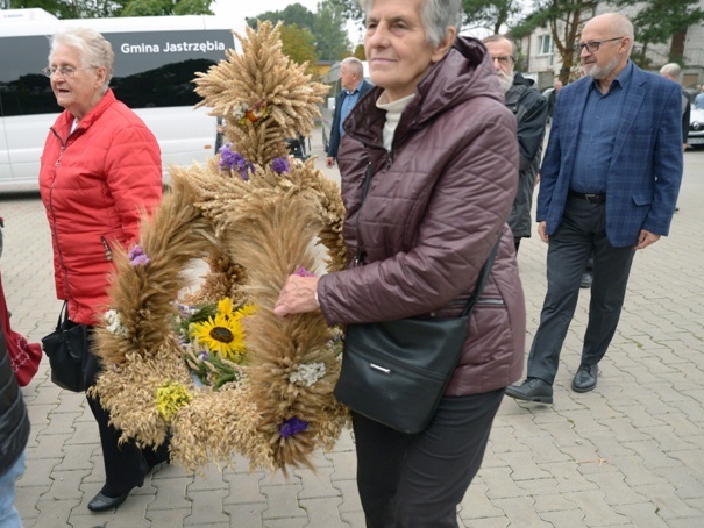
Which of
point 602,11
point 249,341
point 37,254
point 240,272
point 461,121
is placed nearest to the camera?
point 461,121

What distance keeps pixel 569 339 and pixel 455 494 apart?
11.3 ft

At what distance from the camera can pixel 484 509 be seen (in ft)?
10.0

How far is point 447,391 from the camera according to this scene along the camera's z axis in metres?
1.86

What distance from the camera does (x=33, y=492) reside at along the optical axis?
3294 mm

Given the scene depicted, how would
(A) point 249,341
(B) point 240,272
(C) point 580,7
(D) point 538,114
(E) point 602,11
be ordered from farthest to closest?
(E) point 602,11, (C) point 580,7, (D) point 538,114, (B) point 240,272, (A) point 249,341

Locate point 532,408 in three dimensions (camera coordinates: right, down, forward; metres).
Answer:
(1.10, 0.88, 4.02)

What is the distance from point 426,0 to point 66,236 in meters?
1.80

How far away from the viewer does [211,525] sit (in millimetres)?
3008

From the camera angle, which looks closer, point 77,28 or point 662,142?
point 77,28

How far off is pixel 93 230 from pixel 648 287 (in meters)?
5.45

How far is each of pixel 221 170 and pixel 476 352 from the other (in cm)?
105

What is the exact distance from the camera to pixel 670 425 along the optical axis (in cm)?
378

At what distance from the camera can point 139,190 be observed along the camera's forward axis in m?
2.68

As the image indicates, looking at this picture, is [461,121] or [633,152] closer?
[461,121]

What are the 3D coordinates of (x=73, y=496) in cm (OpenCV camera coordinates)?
(-136, 113, 325)

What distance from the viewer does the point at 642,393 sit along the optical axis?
418 cm

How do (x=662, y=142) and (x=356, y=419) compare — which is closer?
(x=356, y=419)

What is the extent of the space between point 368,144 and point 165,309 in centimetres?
97

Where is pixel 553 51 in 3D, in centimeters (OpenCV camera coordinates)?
(1253, -1322, 4091)

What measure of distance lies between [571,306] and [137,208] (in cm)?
258

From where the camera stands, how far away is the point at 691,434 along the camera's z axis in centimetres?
366

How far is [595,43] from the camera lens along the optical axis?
3.69m
